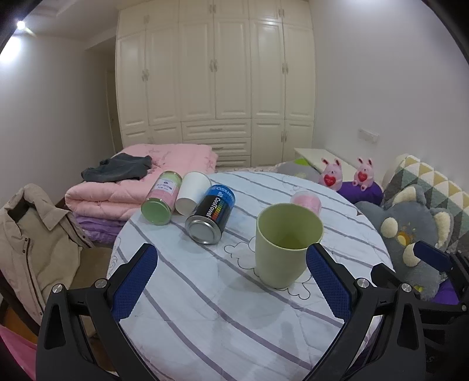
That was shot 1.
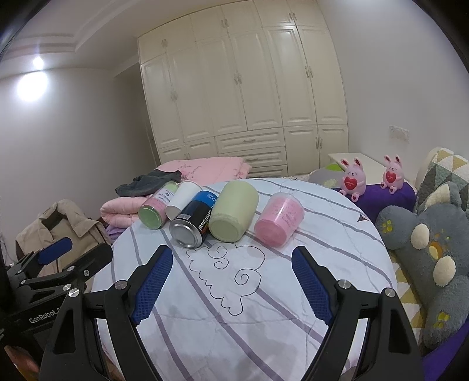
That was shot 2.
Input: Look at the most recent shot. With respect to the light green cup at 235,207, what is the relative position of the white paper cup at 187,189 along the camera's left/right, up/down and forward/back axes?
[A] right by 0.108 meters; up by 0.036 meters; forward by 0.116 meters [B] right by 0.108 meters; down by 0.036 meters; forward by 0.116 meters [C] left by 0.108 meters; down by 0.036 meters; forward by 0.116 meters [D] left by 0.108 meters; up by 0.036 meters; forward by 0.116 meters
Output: [D]
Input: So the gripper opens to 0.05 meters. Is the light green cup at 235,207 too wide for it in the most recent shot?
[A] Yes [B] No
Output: [A]
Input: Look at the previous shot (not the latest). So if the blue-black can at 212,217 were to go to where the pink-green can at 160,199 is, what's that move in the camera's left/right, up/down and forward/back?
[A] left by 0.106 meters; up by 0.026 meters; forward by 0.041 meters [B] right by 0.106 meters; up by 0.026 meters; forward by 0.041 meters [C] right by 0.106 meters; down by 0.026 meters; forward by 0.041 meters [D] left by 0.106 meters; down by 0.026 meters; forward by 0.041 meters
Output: [A]
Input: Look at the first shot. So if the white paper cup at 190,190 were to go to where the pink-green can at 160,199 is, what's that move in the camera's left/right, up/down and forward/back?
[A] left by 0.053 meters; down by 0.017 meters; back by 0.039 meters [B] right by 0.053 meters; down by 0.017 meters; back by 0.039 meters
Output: [A]
